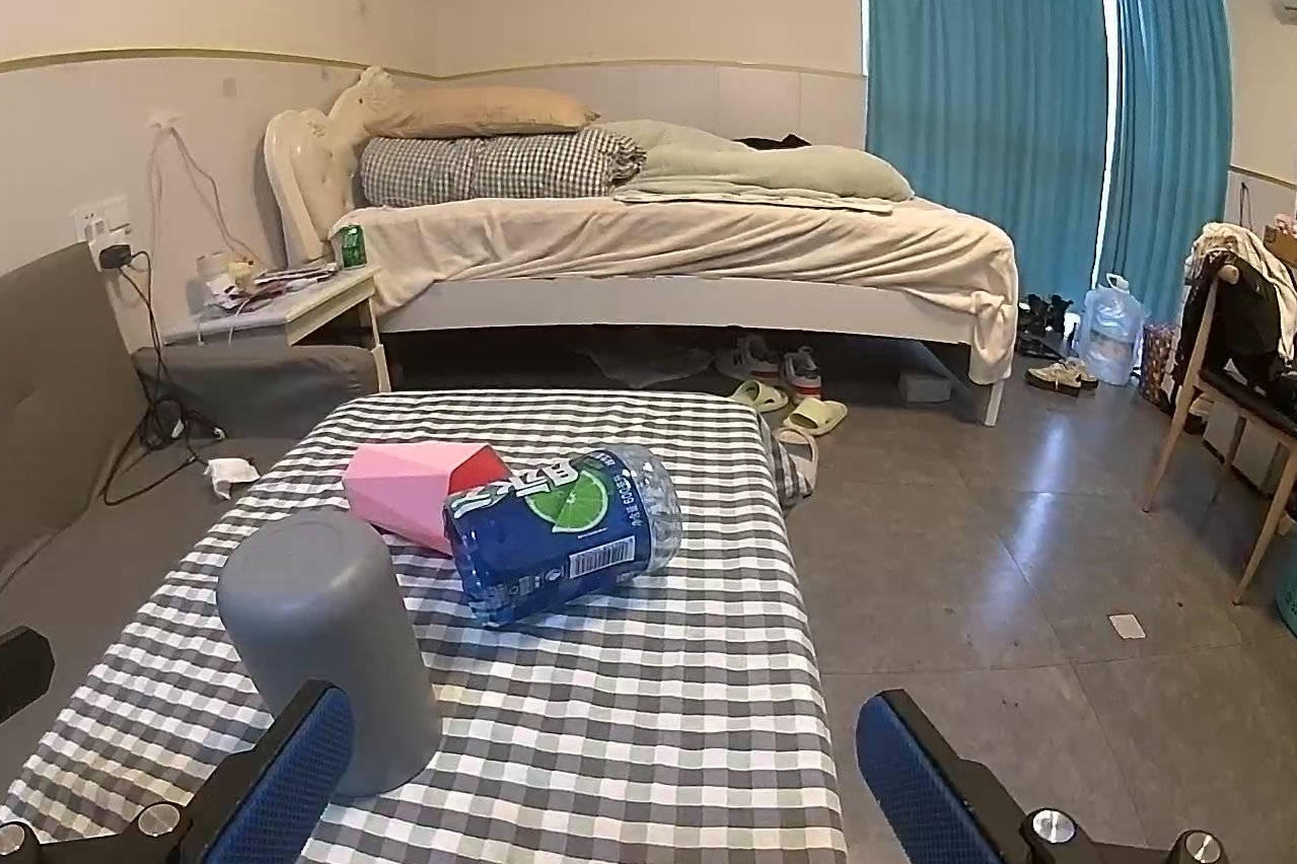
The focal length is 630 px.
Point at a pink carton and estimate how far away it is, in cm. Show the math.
Pixel: (397, 486)
Endpoints: (401, 536), (440, 442)
Size in pixels = √((440 - 401)² + (536 - 442)²) = 102 px
Real size ≈ 6.0 cm
Distance = focal length × real size / size in pixels = 630 × 6.0 / 102 = 37.1 cm
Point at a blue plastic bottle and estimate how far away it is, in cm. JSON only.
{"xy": [560, 531], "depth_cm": 29.3}
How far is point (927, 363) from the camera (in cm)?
194.3
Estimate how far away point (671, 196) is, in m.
1.69
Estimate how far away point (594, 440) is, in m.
0.49
